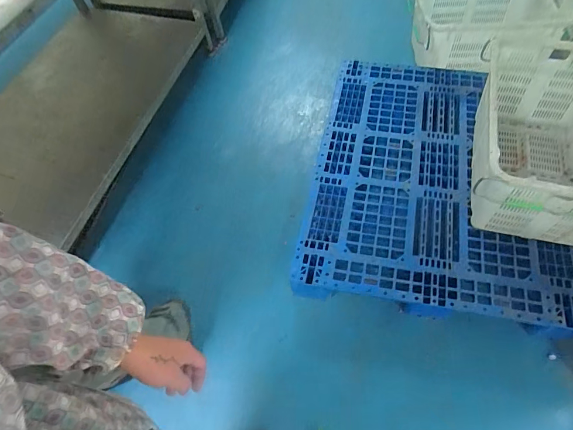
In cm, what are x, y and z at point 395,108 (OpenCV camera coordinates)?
(47.6, -46.1, 160.3)

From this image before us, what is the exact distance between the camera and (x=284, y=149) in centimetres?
176.2

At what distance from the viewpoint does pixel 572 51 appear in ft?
4.173

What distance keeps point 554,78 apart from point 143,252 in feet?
5.898

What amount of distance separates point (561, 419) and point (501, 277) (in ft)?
1.531

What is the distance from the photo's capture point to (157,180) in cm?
175.4

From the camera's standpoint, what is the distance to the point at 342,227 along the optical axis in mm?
1395

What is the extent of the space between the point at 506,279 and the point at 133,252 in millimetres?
1470

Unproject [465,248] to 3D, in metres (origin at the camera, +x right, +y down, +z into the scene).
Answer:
(0.636, 0.120, 1.293)

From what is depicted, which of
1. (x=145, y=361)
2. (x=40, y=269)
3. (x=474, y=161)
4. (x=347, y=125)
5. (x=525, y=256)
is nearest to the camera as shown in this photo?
(x=40, y=269)

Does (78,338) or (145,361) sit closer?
(78,338)

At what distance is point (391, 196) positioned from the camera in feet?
4.708

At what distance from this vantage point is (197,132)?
1.758 meters

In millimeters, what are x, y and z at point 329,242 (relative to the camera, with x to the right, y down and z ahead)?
(158, 101, 1369)

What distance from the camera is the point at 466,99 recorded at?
62.18 inches

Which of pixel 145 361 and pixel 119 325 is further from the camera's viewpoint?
pixel 145 361

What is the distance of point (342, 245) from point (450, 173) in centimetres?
51.8

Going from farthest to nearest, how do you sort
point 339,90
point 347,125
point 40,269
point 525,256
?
1. point 339,90
2. point 347,125
3. point 525,256
4. point 40,269

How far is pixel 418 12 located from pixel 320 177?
855 millimetres

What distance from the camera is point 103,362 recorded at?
0.452 m

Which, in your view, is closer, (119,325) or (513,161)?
(119,325)

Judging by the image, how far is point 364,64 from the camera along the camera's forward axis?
1.728 metres

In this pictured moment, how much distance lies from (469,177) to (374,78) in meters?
0.642
